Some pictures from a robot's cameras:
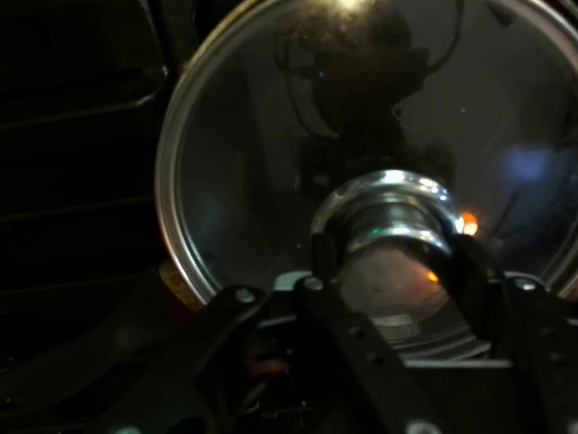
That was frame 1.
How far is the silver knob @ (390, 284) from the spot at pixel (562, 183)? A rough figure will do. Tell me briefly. Looks like 89 millimeters.
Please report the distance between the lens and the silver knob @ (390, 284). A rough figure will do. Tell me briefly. It's 159 millimeters away.
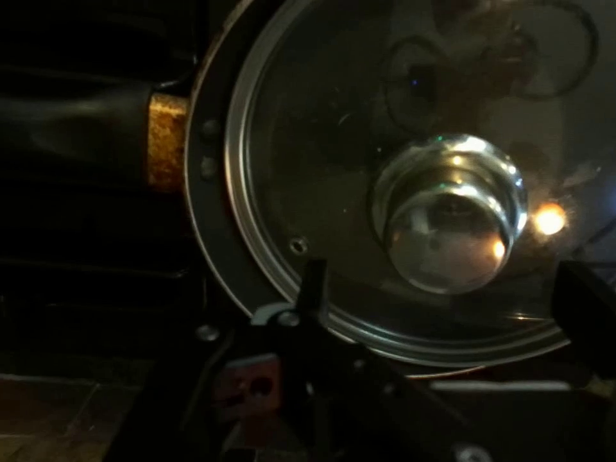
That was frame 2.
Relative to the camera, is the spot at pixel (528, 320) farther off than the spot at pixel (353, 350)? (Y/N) Y
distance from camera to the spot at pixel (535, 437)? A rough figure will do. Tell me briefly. It's 80 millimeters away.
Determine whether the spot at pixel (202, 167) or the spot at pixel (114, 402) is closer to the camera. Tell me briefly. The spot at pixel (202, 167), by the look of it.
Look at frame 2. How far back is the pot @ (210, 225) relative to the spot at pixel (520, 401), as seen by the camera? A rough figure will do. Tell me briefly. The pot @ (210, 225) is farther by 123 millimeters.
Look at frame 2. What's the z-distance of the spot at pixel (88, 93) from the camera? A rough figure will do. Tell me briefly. Somewhere near 191 millimeters.
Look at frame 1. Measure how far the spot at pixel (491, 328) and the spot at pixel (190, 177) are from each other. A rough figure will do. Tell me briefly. About 126 millimeters, straight-line.
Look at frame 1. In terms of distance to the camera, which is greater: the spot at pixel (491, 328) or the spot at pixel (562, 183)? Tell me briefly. That would be the spot at pixel (562, 183).
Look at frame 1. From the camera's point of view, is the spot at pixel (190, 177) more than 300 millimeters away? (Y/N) N
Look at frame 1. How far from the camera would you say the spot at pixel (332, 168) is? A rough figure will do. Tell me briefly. 189 millimeters.
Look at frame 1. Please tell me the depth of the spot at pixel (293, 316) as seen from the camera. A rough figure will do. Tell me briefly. Somewhere near 119 millimeters.
